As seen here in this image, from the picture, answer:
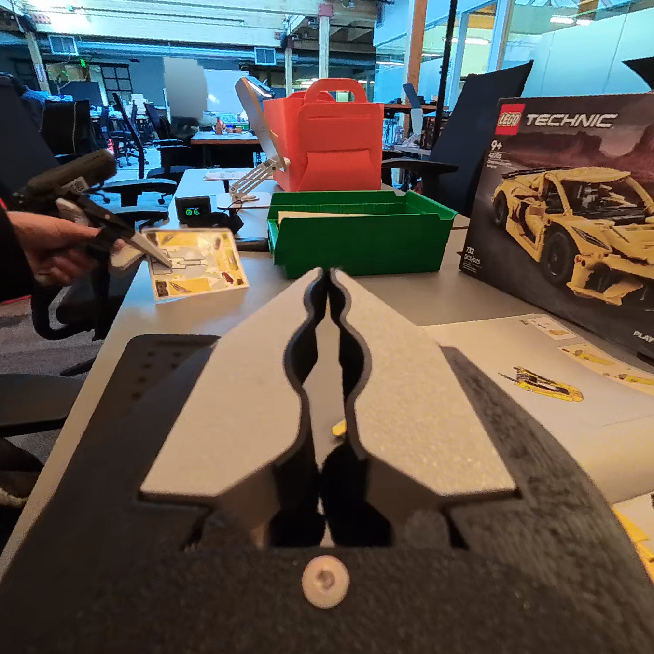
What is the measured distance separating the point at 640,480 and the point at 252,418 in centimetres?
31.0

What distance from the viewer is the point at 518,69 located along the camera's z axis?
3.924ft

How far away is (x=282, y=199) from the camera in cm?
74.7

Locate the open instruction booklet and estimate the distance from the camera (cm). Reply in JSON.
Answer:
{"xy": [571, 397], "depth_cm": 35.2}

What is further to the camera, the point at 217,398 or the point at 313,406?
the point at 313,406

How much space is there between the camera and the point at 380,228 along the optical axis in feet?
1.952

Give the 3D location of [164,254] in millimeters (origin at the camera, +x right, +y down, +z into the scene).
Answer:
(-238, -109, 568)

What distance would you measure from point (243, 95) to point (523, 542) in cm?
117.7

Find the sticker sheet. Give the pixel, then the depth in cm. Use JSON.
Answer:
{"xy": [195, 262], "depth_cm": 58.7}

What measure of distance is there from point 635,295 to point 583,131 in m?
0.203

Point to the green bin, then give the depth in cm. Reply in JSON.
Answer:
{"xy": [358, 233], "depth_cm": 59.3}

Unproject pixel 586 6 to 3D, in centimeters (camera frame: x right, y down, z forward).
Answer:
(294.8, -366.4, 423.8)

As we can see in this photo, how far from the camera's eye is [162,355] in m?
0.379

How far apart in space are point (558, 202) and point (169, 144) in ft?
10.685

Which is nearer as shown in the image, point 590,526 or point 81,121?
point 590,526

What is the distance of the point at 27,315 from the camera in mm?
1973

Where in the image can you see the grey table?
[395, 297]

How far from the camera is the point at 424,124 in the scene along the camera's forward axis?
3372mm

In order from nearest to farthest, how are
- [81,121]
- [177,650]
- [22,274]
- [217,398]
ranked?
1. [177,650]
2. [217,398]
3. [22,274]
4. [81,121]

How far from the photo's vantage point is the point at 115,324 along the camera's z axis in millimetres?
482

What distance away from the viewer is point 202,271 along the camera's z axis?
1.914ft
